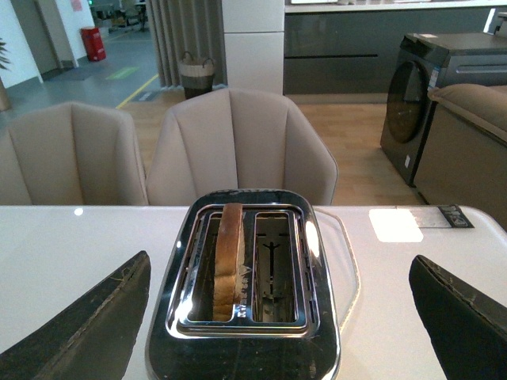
For a straight-on approach to the toaster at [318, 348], shift the end effector 3.9 centimetres to the right and 14.2 centimetres down.
Along where the gripper points, the separation between its tips and the bread is 13.0 centimetres.
To reach the bread, the hand has to go left.
For the fingertips to be even with the toaster, the arm must advance 6.5 centimetres.
